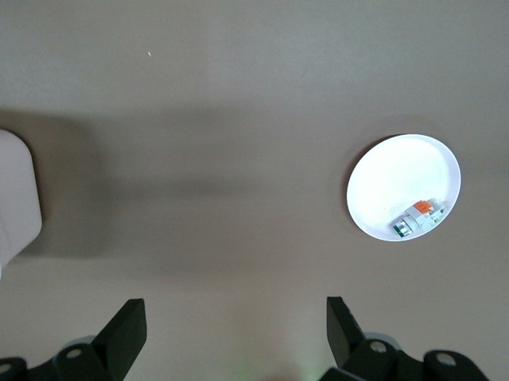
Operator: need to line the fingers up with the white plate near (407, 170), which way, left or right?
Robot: right
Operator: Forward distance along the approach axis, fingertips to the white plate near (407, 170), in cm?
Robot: 34.4cm
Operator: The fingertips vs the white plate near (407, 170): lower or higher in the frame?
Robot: lower
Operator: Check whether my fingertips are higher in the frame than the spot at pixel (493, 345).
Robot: yes
